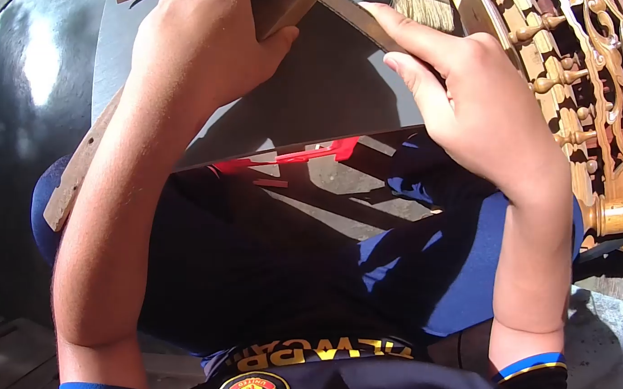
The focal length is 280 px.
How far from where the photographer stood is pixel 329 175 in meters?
0.693

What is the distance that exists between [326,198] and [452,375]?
1.758 ft

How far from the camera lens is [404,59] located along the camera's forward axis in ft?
0.523

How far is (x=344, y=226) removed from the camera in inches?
27.58

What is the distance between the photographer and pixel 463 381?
0.613ft

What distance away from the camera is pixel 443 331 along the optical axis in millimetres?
348

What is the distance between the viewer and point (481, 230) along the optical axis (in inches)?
12.05

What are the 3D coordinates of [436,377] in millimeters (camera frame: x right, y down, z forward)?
(113, 170, 195)

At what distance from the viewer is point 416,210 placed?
703 mm

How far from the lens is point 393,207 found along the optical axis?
70.5 centimetres

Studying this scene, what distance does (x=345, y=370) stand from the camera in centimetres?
21.5

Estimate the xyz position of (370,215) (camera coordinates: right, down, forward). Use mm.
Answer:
(150, 54, 700)

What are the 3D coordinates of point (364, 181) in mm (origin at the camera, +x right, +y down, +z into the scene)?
(134, -33, 703)
